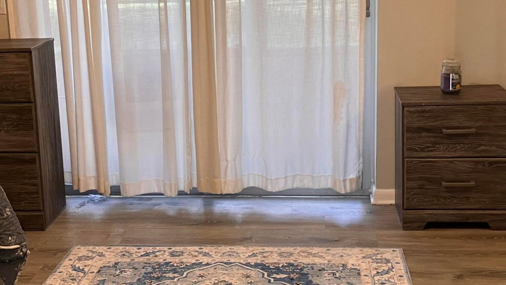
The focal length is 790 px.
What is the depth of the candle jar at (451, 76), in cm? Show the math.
Opposite edges: (450, 58), (450, 92)
Actual size ≈ 16.7 cm
Size in pixels = 92 − 58 = 34 px
Depth = focal length × actual size ÷ size in pixels = 790 × 16.7 ÷ 34 = 388.0 cm
